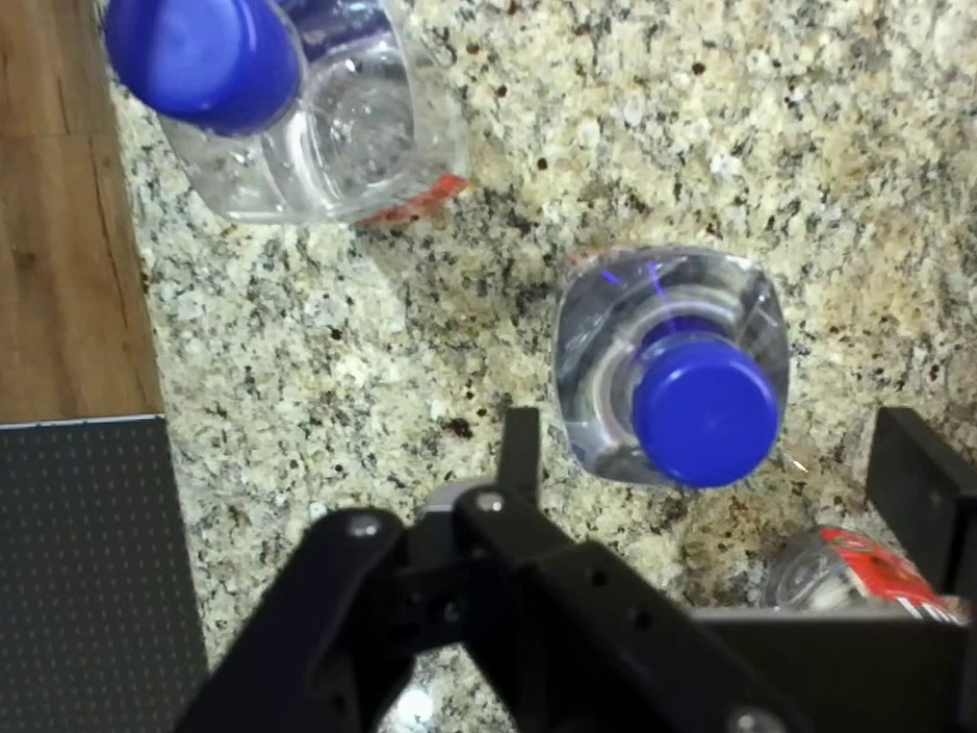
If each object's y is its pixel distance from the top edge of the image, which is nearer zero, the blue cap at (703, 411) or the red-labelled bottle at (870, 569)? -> the blue cap
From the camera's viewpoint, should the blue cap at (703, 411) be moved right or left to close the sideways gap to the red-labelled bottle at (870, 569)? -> right
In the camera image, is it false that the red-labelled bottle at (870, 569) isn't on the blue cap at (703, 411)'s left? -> no
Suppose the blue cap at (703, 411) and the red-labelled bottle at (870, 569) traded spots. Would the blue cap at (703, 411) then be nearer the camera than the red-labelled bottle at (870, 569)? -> no
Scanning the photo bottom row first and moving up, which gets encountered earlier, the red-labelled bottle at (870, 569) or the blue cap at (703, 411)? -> the red-labelled bottle
